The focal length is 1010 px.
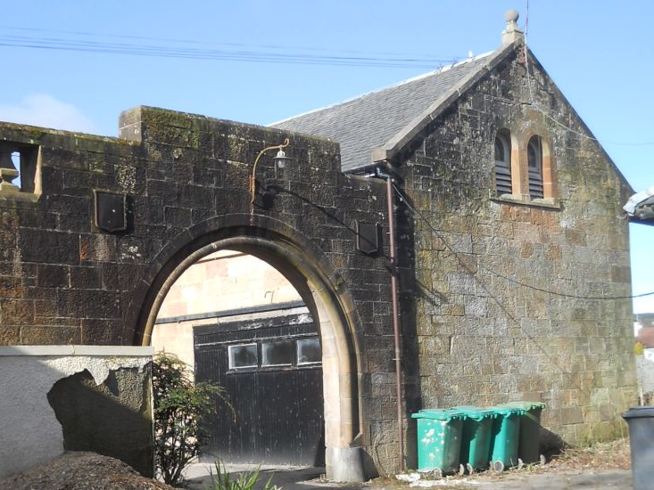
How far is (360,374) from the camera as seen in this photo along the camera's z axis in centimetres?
1319

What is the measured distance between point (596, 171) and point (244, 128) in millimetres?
7407

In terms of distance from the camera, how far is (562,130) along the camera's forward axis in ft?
54.9

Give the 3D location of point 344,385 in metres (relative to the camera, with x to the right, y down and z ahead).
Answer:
(0.23, 1.82, 13.06)

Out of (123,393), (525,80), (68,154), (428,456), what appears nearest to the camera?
(123,393)

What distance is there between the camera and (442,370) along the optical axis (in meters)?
14.1

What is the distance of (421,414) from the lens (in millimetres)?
13315

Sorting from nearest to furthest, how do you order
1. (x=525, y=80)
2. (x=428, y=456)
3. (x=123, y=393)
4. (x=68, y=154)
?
(x=123, y=393)
(x=68, y=154)
(x=428, y=456)
(x=525, y=80)

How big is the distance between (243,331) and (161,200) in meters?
5.97

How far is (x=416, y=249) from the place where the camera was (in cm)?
1411

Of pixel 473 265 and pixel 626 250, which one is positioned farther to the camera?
pixel 626 250

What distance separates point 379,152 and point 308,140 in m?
1.24

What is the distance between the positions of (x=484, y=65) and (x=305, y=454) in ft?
21.7

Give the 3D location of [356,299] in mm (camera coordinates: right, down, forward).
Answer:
(388, 724, 13298)

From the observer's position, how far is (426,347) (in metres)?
14.0

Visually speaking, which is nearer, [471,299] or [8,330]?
[8,330]

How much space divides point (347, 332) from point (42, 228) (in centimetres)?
448

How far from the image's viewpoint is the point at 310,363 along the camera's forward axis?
15.7 m

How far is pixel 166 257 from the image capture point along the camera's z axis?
11387mm

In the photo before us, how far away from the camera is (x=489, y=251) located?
49.5ft

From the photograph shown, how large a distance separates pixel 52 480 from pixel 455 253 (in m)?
8.41

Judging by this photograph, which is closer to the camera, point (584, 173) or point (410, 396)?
point (410, 396)

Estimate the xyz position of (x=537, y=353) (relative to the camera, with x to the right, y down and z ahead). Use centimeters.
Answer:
(325, 167, 1556)
